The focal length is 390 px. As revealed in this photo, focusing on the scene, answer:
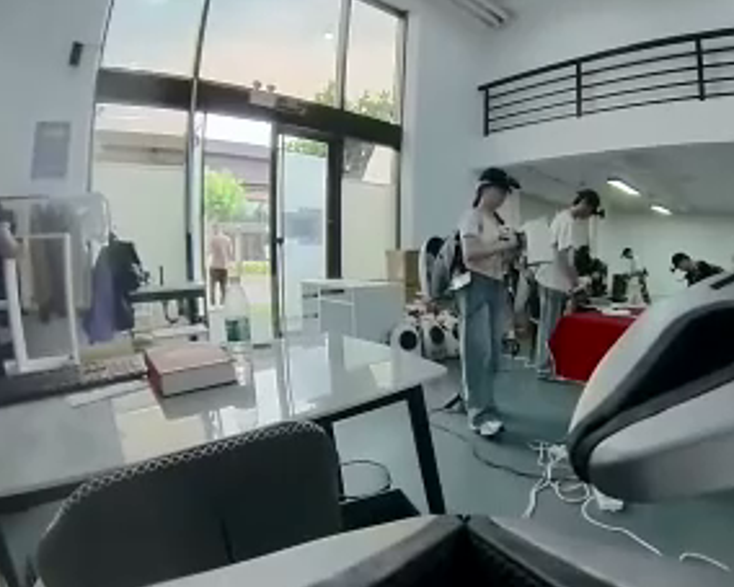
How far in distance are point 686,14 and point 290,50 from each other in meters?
4.709

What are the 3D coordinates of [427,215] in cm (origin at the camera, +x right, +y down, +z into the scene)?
(82.0, -108.8, 534.9)

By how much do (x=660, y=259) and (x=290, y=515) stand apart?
7585 millimetres

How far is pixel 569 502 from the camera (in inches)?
55.51

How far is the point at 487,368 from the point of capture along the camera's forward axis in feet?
7.301

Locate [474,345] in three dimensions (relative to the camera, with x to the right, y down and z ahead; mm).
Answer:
(627, 307, 2226)

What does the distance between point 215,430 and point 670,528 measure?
165.0 cm

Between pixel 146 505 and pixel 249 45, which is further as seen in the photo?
pixel 249 45

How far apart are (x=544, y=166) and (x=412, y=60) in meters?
2.420

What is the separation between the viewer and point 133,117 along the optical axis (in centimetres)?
362.7

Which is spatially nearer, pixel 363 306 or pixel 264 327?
pixel 363 306

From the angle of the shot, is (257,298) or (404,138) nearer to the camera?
(257,298)

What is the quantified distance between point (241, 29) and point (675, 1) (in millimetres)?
5084

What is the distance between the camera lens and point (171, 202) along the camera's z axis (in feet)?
12.924

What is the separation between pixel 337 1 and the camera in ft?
15.036

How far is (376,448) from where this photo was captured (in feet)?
7.083

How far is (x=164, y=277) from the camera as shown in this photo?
12.927 ft

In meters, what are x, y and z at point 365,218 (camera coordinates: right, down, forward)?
(-0.031, -0.991, 5.190)

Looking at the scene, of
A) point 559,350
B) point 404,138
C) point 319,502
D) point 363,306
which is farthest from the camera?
point 404,138

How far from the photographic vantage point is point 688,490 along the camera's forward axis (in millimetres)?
71

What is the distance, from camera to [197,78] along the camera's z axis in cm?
384.0

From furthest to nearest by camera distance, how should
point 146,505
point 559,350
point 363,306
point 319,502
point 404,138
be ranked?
point 404,138, point 363,306, point 559,350, point 319,502, point 146,505

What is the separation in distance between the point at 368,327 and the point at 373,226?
1.978 meters
